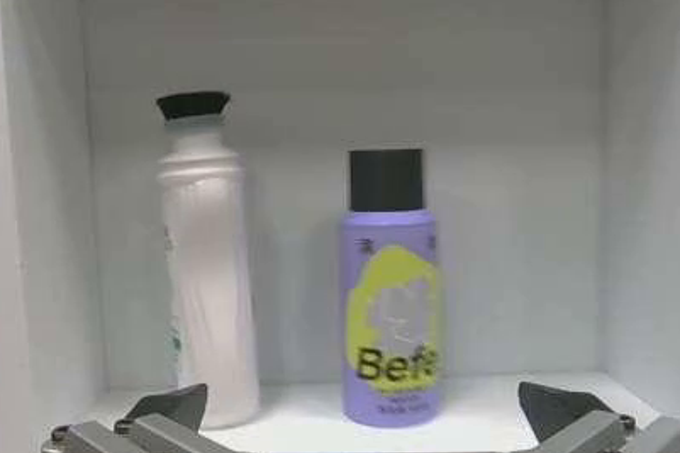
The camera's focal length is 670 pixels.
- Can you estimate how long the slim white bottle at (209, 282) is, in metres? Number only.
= 0.146
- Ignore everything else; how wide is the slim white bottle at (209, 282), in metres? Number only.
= 0.035
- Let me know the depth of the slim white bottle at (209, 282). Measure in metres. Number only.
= 0.289
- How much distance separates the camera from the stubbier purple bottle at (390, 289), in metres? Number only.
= 0.286
